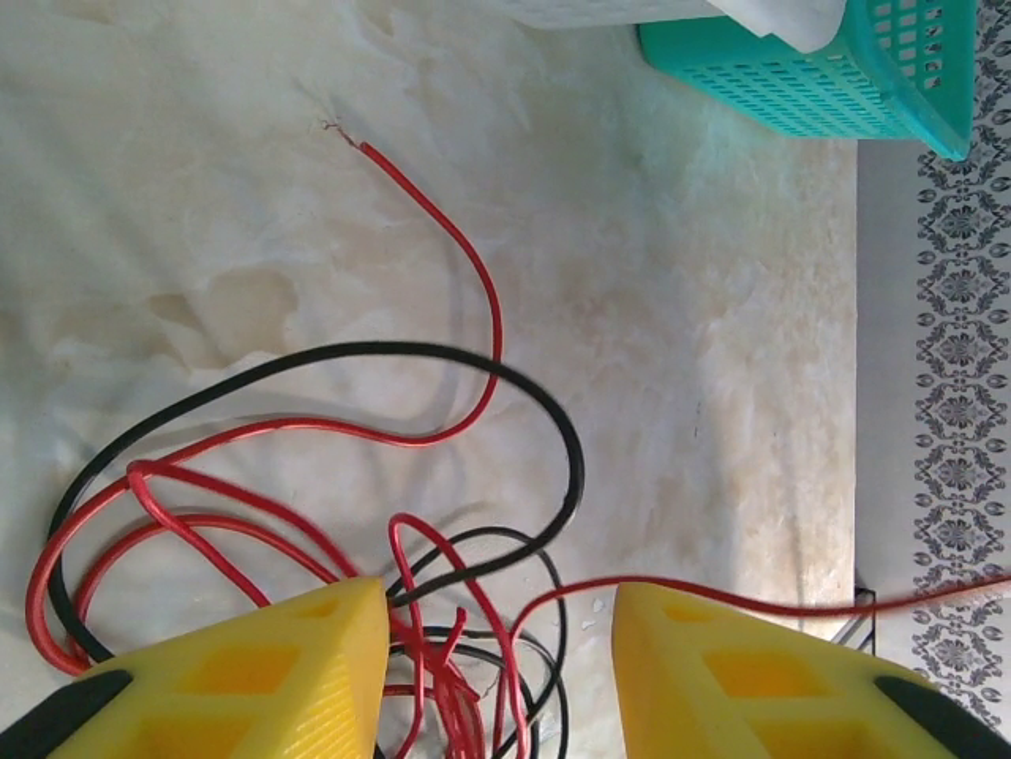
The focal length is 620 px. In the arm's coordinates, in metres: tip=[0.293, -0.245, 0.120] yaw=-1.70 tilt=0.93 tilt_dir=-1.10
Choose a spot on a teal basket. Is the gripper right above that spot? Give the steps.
Teal basket: pixel (893, 78)
Where the gripper would land: (209, 515)
Error right in the image ≈ 0.221 m
Error up in the image ≈ 0.162 m
Image right, in the arm's axes = (cos(yaw), sin(yaw)) = (cos(-1.70), sin(-1.70)) = (-0.129, -0.992)
Image up, in the arm's axes = (-sin(yaw), cos(yaw)) = (0.992, -0.129)
Move = error right × image right + error up × image up = 0.221 × (-0.129, -0.992) + 0.162 × (0.992, -0.129) = (0.132, -0.240) m
Goal = tip + move = (0.293, -0.245) + (0.132, -0.240) = (0.425, -0.485) m
Length of the move = √(0.132² + (-0.240)²) = 0.274 m
Lined up (within 0.02 m)? 0.274 ≥ 0.02, so no
